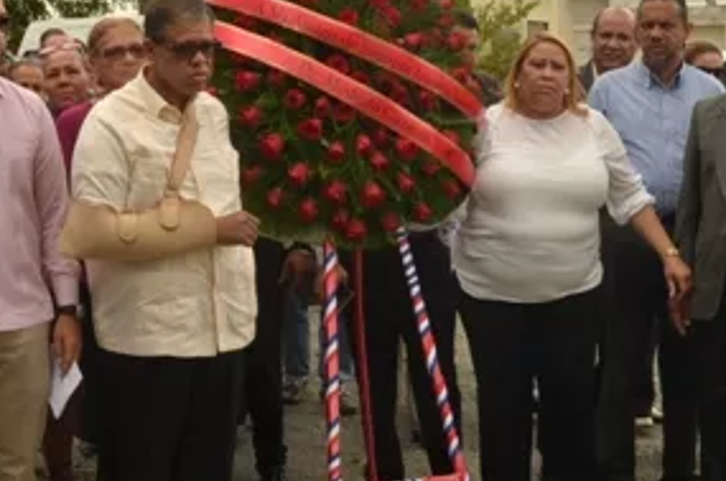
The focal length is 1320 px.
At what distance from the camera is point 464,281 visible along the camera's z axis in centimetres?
501

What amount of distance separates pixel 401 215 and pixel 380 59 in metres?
0.55

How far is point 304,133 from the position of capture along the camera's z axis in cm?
443

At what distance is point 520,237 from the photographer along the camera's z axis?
15.9 ft

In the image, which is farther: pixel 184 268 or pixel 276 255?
pixel 276 255

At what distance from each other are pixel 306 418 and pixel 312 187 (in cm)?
272

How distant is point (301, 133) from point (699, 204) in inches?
62.8

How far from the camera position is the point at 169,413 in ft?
13.4

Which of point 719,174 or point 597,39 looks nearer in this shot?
point 719,174

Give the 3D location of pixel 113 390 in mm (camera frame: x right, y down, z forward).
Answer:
(-799, 481, 4175)

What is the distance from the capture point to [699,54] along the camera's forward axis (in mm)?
7865

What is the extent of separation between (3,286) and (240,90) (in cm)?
106

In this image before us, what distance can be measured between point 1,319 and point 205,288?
0.64m

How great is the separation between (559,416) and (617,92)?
1.52 meters

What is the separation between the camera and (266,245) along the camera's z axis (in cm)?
554

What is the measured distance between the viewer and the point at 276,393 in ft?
18.3

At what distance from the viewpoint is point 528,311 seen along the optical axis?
4949mm

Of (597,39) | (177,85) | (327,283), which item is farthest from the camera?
(597,39)

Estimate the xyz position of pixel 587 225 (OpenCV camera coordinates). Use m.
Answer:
(0.82, -0.06, 4.91)

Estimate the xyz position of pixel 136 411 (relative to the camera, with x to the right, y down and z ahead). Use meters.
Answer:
(-0.71, 0.54, 4.11)

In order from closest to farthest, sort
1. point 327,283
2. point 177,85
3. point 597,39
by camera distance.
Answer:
1. point 177,85
2. point 327,283
3. point 597,39

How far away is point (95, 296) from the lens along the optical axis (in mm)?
4107
